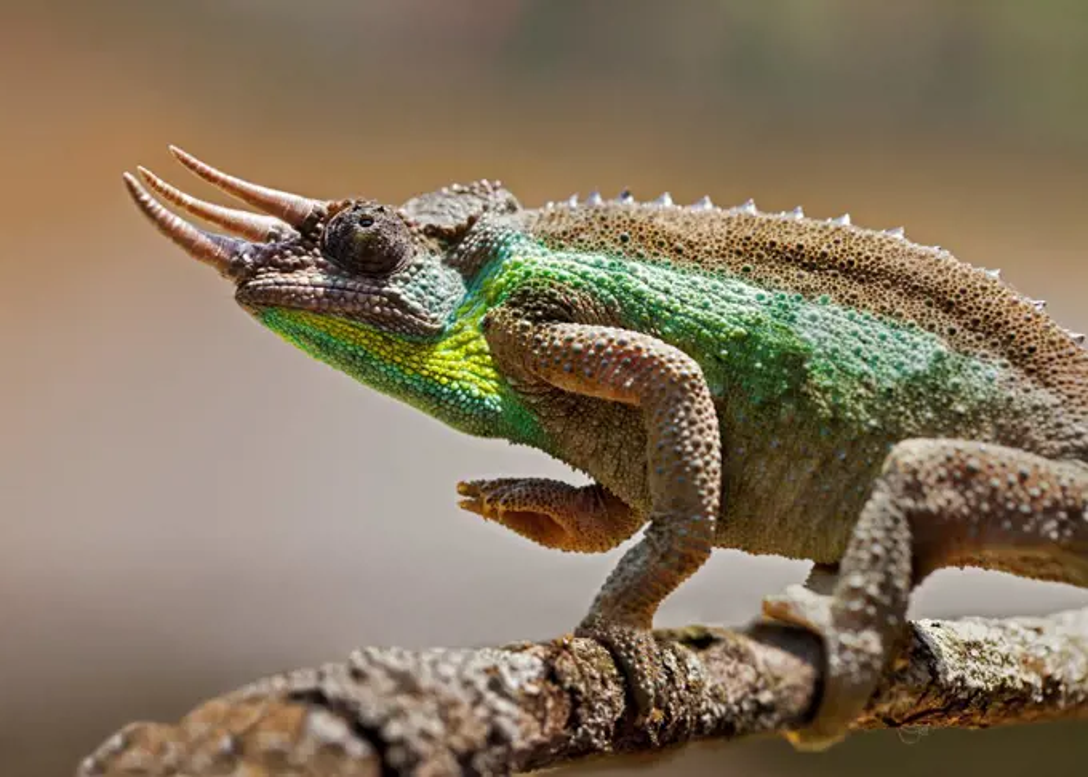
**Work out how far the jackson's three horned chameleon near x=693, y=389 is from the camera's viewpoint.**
Close to 7.2in.

